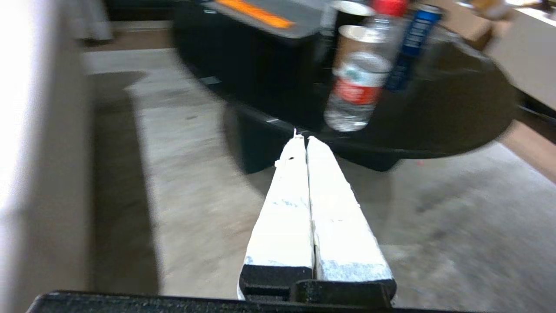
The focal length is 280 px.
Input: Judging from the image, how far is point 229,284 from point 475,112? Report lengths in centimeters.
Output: approx. 70.4 cm
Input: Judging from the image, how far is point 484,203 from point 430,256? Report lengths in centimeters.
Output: approx. 37.2 cm
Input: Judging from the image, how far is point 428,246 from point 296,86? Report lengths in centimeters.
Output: approx. 65.6 cm
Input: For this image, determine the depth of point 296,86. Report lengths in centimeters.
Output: approx. 60.5 cm
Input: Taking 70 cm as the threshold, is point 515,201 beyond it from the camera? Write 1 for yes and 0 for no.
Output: 1
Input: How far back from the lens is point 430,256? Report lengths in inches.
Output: approx. 33.4 in
